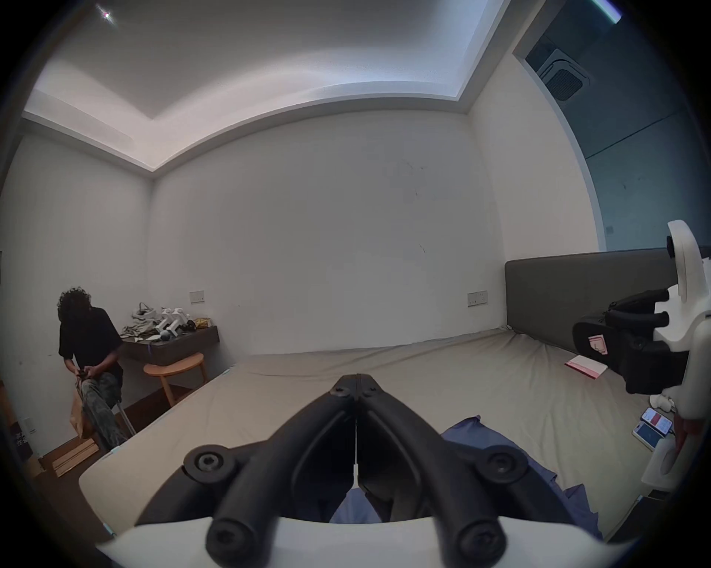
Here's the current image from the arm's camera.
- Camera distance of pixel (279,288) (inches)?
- about 55.4 inches
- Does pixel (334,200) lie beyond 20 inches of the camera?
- yes
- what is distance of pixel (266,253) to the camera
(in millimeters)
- about 1402 millimeters
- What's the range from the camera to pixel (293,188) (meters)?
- about 1.379 meters
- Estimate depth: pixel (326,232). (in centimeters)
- about 138.3 centimeters
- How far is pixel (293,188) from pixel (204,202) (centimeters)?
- about 84.2 centimeters
